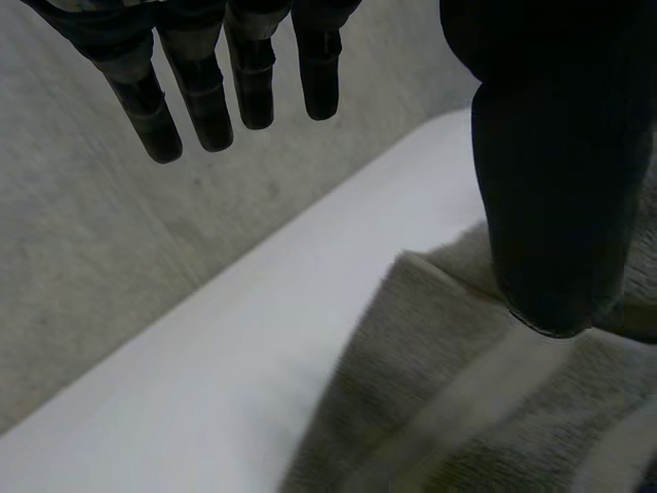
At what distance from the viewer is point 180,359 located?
500mm

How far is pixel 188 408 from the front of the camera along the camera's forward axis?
0.40 metres

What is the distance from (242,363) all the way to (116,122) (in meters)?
0.44

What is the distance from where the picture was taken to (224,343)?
481 millimetres

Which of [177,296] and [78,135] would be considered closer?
[78,135]

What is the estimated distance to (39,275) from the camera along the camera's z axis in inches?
22.75

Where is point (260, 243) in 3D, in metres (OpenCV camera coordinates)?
(-0.129, -0.011, 0.754)

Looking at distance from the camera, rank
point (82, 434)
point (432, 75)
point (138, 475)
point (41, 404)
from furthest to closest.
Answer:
point (432, 75) → point (41, 404) → point (82, 434) → point (138, 475)

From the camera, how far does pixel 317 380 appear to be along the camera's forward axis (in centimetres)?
35.1

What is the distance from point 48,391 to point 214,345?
30.9cm

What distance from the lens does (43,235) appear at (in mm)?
577

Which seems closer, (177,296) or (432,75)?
(177,296)

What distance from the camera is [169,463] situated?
1.126 ft

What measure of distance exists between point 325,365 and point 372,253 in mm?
190

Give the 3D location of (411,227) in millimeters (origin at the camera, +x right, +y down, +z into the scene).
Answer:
(108, -30, 534)

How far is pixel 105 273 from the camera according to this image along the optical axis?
62.3 centimetres

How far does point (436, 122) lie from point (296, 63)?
0.35m
